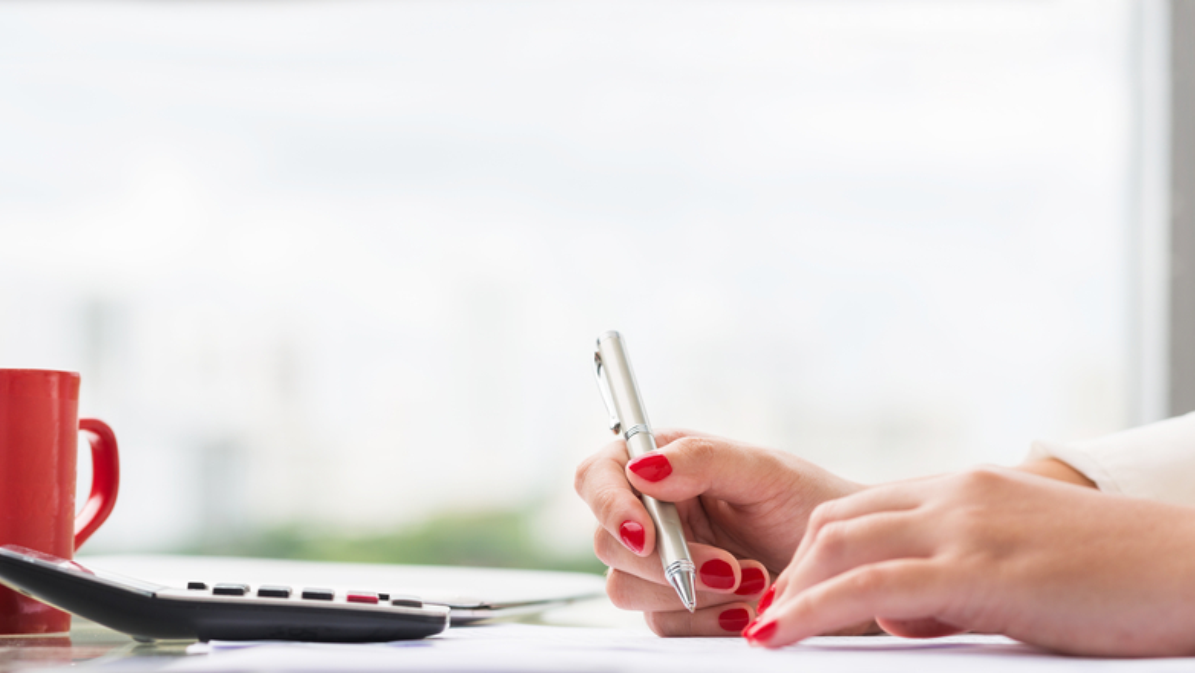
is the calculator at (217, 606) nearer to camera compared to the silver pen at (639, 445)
Yes.

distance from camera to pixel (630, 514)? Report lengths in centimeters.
Approximately 63.1 cm.

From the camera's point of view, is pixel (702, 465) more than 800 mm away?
No.

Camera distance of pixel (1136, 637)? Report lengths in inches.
Approximately 19.4 in.

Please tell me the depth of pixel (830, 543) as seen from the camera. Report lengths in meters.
Approximately 0.507 m.

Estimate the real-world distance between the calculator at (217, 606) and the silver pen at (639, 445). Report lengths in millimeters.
Approximately 199 mm.

